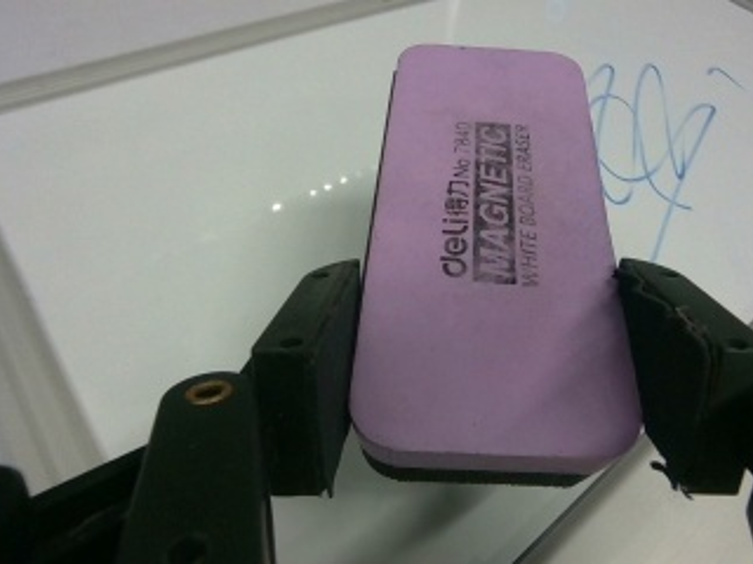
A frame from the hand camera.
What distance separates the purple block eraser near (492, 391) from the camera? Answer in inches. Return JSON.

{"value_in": 3.3}

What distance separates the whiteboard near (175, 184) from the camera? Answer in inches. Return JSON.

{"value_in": 7.3}

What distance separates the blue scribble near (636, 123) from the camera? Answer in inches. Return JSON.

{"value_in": 9.7}

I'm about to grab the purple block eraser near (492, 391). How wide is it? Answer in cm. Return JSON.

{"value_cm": 4.7}

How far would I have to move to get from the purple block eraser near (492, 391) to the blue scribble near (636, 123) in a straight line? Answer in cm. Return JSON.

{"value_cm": 20.5}

